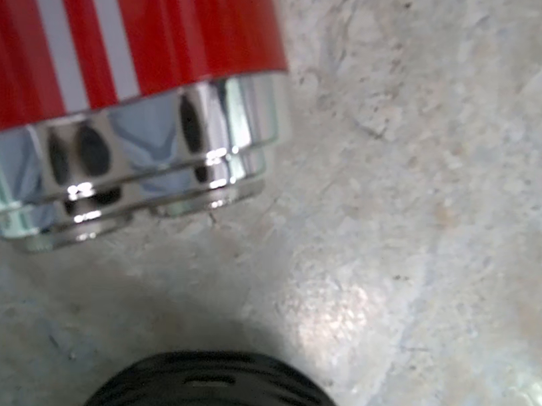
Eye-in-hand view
Operator: If I'm looking through this camera, how far away is pixel (430, 249)?
A: 108 mm B: 173 mm C: 67 mm
Robot: A
Operator: Say the depth of pixel (327, 221).
A: 102 mm B: 184 mm
Robot: A
Operator: does the camera sit more than 50 mm from pixel (201, 402)
A: No B: Yes
Robot: B
Operator: Pixel (44, 285) — depth?
A: 90 mm B: 41 mm C: 197 mm
Robot: A
Operator: What's the range from the camera to pixel (95, 342)?
A: 63 mm B: 93 mm C: 136 mm
Robot: B
Operator: Identify the one closer to the camera: pixel (337, 308) or pixel (15, 178).
A: pixel (15, 178) B: pixel (337, 308)
Robot: A
